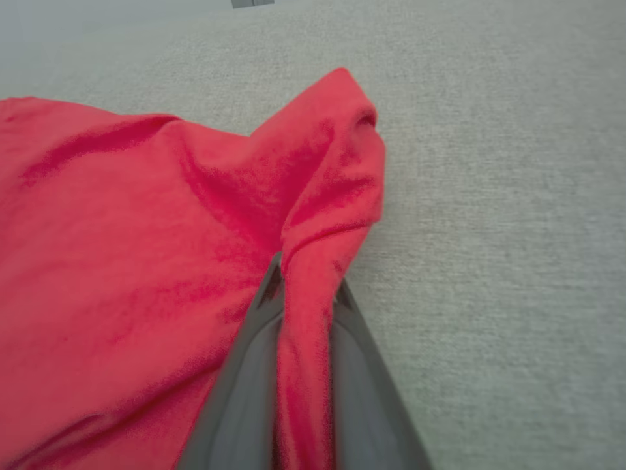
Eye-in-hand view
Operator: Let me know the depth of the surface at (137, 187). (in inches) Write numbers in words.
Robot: Five inches
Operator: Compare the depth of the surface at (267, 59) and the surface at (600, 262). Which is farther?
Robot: The surface at (267, 59)
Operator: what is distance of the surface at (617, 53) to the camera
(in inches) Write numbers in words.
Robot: Seven inches
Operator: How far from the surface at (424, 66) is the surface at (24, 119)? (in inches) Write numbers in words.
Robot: Eight inches
